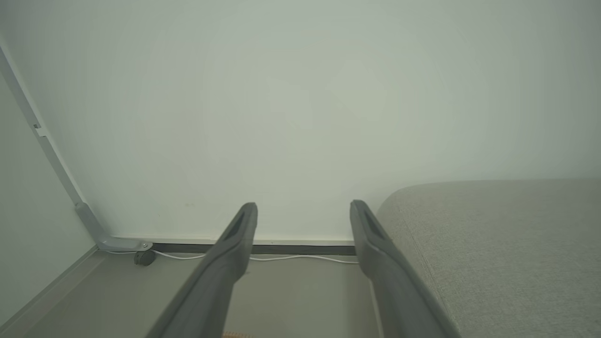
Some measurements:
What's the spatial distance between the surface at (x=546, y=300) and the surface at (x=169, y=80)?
roughly 776 millimeters
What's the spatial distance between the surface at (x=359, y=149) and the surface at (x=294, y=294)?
roughly 452 millimeters
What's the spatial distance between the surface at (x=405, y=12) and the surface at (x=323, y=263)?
roughly 694 millimeters
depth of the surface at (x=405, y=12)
roughly 459 millimeters
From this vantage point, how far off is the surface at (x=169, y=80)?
roughly 573 millimeters
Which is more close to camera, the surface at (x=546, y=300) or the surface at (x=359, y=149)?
the surface at (x=546, y=300)
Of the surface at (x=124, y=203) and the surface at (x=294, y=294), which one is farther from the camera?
the surface at (x=124, y=203)
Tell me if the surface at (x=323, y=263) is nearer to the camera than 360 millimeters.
no
